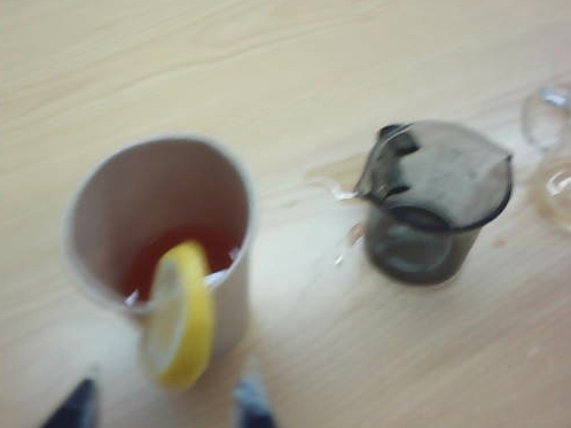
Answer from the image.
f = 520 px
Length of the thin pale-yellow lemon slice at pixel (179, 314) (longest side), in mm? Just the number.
45

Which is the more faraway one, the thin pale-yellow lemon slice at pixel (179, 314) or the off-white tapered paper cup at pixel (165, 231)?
off-white tapered paper cup

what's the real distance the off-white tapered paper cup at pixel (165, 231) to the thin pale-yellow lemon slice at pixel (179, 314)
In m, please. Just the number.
0.098

